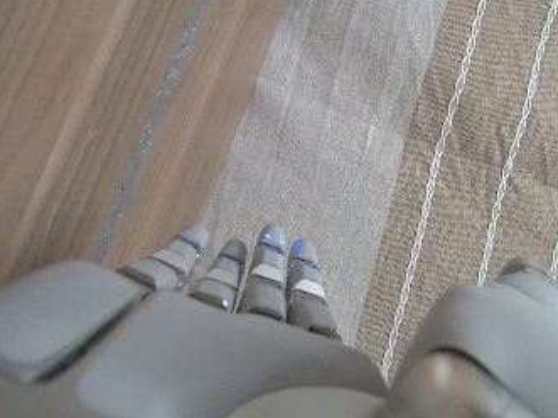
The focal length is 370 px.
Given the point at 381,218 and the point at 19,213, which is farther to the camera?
the point at 381,218

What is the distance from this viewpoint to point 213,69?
0.370 m

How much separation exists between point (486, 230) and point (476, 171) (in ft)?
0.274

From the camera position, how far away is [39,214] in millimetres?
205

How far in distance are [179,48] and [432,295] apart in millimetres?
441

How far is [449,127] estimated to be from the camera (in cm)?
53.9

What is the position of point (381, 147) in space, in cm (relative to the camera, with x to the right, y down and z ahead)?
(15.5, -8.4, 54.4)

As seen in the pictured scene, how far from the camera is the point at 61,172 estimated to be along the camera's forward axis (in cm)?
21.0

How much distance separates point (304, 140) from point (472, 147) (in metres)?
0.254

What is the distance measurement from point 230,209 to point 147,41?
12.21 inches

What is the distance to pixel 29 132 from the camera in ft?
0.585

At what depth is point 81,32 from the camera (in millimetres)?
187

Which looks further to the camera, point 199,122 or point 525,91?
point 525,91

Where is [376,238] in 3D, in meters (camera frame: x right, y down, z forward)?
(0.145, 0.040, 0.532)

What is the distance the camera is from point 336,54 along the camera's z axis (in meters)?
0.556

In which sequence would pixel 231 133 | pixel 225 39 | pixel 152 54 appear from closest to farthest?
pixel 152 54
pixel 225 39
pixel 231 133

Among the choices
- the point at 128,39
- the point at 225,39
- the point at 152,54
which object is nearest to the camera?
the point at 128,39

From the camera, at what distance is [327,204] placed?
0.538 m

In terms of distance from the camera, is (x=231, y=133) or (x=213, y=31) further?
(x=231, y=133)

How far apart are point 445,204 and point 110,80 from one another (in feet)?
1.535

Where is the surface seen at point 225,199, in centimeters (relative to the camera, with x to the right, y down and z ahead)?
(-7.2, -1.1, 54.0)

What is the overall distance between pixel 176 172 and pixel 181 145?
1.03 inches

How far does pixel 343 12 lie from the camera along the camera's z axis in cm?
56.0
